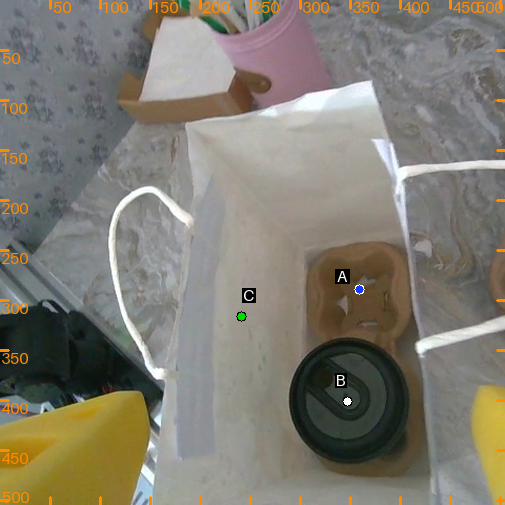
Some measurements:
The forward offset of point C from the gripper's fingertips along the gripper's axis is 17 cm.
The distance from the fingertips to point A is 36 cm.
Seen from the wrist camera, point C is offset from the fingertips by 5 cm left.
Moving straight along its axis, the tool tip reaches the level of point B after 15 cm.
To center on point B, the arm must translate right.
